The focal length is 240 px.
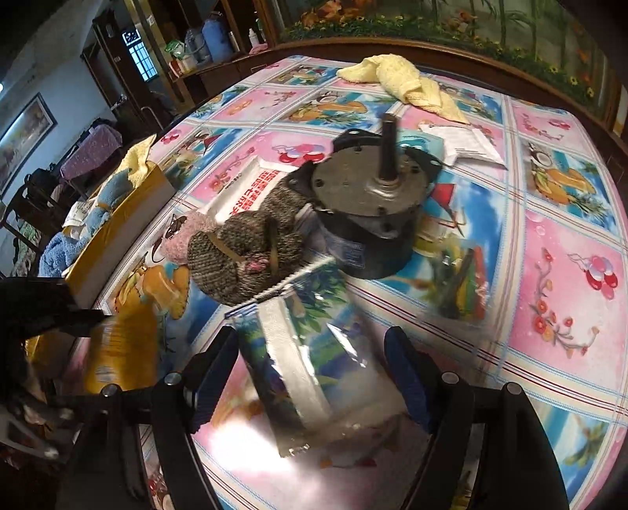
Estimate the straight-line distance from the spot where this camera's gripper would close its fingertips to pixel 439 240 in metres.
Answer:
0.100

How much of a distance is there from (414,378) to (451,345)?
0.175 ft

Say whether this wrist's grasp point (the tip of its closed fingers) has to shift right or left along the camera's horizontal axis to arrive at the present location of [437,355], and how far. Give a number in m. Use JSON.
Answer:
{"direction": "right", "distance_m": 0.066}

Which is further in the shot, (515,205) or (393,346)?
(515,205)

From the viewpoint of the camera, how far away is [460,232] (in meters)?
0.143

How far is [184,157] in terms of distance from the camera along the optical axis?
27.9cm

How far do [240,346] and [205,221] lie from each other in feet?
0.323

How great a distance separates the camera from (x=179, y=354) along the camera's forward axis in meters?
0.138

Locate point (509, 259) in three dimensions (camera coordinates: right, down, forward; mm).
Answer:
(136, -5, 125)

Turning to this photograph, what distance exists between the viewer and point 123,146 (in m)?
2.641

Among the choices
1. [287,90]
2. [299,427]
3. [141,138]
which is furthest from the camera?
[141,138]

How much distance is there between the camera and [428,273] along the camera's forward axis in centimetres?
13.4

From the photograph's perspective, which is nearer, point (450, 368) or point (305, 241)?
point (450, 368)

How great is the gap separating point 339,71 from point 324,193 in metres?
0.376

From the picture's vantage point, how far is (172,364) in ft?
0.443

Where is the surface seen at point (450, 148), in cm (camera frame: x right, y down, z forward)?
(12.4, -10.6, 17.3)

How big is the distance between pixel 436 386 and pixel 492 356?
0.219 ft

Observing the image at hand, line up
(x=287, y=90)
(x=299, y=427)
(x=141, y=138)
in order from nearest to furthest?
(x=299, y=427)
(x=287, y=90)
(x=141, y=138)

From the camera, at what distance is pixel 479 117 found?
0.218 meters

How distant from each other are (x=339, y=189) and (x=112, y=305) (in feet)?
0.746

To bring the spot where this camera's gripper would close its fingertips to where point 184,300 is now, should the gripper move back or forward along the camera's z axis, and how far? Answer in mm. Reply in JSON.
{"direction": "forward", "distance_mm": 29}

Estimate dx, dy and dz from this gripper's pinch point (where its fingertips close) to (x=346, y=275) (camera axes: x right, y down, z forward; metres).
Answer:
(0.020, -0.031, 0.016)

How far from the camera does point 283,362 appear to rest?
0.101 meters

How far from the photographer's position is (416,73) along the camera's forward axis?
0.216 metres

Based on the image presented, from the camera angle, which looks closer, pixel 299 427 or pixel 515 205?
pixel 299 427

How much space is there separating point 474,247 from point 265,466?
167mm

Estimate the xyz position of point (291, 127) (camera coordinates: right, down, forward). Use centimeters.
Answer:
(-2.4, -16.5, 25.4)
